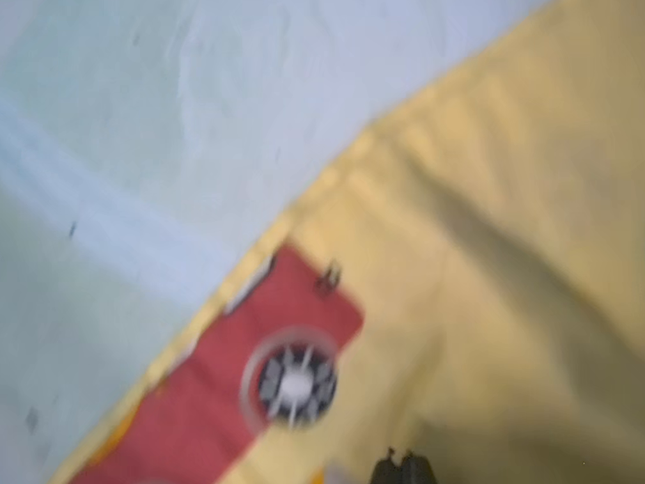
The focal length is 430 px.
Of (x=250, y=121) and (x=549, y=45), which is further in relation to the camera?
(x=250, y=121)

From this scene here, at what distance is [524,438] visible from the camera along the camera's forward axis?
0.299 feet

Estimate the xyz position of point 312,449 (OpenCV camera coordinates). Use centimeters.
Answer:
(-0.1, 4.6, 10.7)

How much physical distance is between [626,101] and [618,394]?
6.7 centimetres

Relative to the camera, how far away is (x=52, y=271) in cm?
14.2

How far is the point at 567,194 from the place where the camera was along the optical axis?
0.10 metres

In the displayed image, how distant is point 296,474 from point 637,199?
101 millimetres

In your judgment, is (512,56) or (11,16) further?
(11,16)

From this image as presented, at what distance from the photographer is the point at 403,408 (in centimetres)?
10.1

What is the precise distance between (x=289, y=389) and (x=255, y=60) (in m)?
0.09

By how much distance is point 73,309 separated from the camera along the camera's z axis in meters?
0.14

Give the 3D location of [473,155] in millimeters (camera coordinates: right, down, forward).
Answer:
(39, -21, 106)

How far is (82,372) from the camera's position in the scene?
133 mm

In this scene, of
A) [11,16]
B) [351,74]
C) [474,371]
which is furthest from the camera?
[11,16]

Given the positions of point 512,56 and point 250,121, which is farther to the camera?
point 250,121

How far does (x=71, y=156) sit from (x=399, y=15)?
109mm

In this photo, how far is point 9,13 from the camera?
0.17 m

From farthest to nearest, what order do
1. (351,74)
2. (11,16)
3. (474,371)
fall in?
(11,16) > (351,74) > (474,371)

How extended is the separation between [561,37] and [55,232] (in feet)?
0.51

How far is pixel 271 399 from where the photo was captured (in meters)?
0.11

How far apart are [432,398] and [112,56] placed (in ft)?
0.45

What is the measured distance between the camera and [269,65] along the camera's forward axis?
5.14 inches

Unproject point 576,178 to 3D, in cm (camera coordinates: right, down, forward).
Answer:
(6.2, -1.4, 9.7)
